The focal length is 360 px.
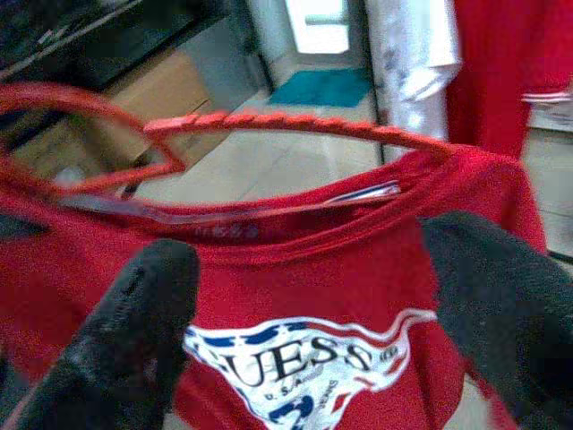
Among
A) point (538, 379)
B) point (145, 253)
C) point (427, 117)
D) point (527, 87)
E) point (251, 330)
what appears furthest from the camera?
point (427, 117)

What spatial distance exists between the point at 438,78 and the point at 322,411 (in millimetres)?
497

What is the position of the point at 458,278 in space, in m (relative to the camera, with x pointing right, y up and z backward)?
(0.041, -0.016, -0.086)

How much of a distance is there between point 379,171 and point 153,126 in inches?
4.74

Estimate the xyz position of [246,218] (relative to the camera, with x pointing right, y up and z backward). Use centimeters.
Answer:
(-1.9, -0.3, -16.7)

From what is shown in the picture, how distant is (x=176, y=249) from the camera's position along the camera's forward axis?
3.51 inches

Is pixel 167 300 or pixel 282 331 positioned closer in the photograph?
pixel 167 300

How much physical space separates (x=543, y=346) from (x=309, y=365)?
0.222 meters

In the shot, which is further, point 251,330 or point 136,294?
point 251,330

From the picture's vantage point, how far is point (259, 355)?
23.9 cm

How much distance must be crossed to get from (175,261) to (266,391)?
8.89 inches

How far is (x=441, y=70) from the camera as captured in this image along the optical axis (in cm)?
53.7

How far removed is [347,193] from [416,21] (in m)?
0.480

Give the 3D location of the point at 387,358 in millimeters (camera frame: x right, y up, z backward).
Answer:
(71, -106, -260)

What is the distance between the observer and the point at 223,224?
170mm

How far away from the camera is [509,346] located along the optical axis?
0.068 meters

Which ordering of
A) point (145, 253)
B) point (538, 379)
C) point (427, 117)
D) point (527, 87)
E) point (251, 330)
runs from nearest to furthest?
point (538, 379) < point (145, 253) < point (251, 330) < point (527, 87) < point (427, 117)

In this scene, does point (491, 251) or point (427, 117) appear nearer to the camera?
point (491, 251)

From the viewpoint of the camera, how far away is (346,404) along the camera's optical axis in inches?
11.93

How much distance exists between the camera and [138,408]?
61 mm

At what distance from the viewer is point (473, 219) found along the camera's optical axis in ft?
0.290

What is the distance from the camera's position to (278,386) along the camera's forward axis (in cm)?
27.1
